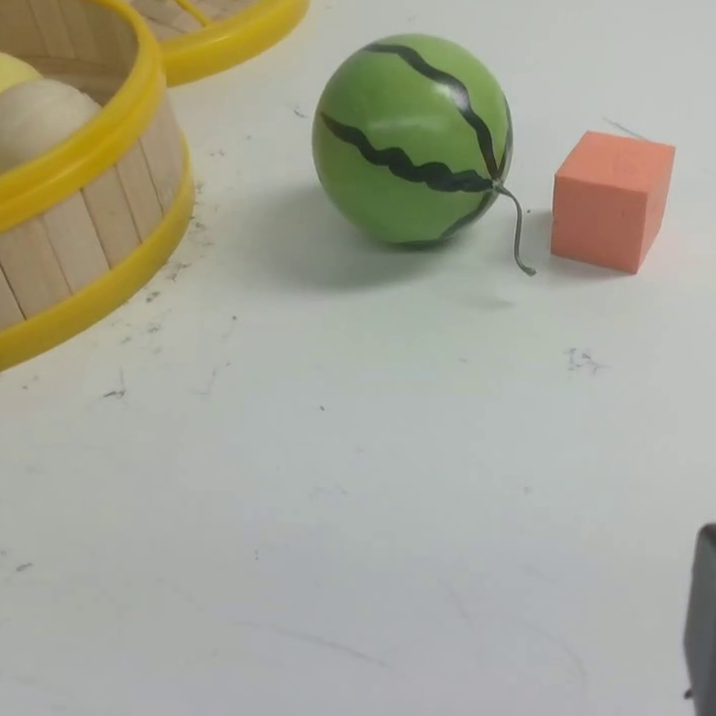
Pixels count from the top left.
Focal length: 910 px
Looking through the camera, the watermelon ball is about 12.5 inches away.
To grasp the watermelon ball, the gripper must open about 2.9 inches.
